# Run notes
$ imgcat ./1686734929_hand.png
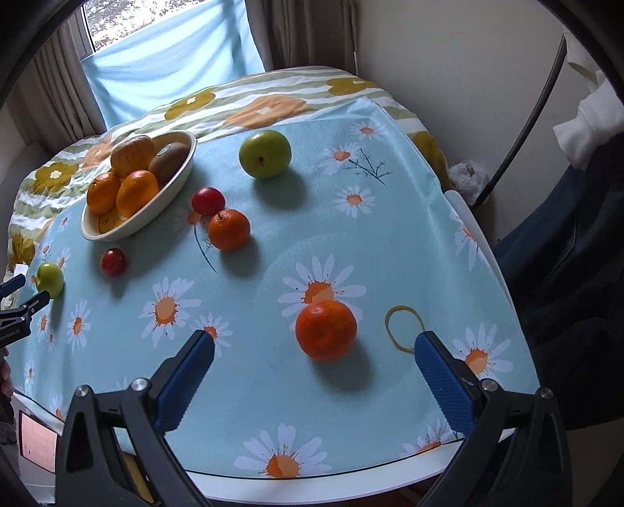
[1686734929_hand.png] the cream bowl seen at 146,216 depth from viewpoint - 20.5 centimetres
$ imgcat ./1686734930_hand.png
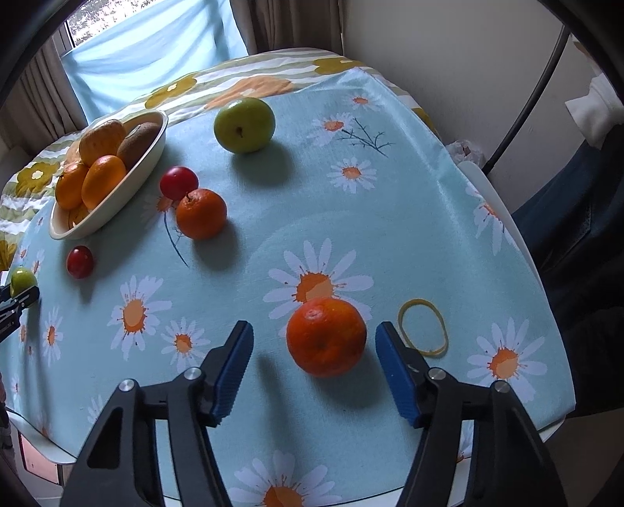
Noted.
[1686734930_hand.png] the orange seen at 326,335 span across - 3.7 centimetres
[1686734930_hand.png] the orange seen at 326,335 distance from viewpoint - 10.1 centimetres
